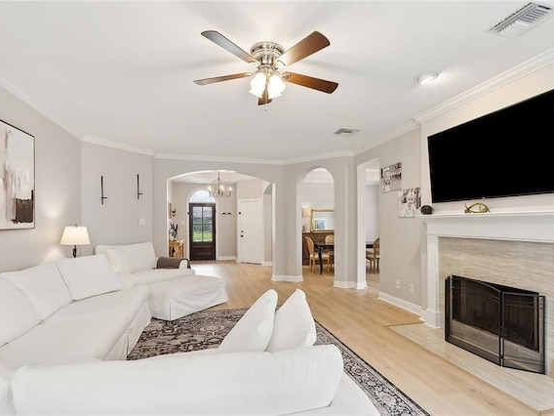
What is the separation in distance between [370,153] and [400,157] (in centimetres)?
94

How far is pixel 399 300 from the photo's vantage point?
480cm

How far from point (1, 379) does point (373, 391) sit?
2.30 meters

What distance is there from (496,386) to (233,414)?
7.90 ft

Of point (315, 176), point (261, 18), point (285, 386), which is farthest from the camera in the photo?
point (315, 176)

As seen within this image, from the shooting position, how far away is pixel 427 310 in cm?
392

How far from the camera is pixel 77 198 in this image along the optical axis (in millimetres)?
4969

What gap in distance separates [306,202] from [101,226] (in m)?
5.90

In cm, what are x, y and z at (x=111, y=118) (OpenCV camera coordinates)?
(-215, -116, 425)

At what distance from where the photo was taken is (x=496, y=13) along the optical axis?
2029 millimetres

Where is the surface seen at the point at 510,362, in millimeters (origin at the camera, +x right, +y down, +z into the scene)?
(2059, 1362, 2757)

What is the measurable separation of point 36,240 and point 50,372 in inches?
130

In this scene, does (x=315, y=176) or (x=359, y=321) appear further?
(x=315, y=176)

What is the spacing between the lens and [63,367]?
43.1 inches

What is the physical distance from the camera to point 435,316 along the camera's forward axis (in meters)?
3.78

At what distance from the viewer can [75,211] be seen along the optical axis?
192 inches

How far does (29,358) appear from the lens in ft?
6.62

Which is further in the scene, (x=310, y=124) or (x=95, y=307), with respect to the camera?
(x=310, y=124)

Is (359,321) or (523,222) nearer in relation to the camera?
(523,222)

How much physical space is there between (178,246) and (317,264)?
13.1ft

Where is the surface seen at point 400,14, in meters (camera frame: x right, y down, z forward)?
(0.80, -1.25, 2.04)

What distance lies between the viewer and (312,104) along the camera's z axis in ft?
12.1

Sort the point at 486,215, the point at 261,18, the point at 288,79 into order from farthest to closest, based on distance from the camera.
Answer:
the point at 486,215 > the point at 288,79 > the point at 261,18
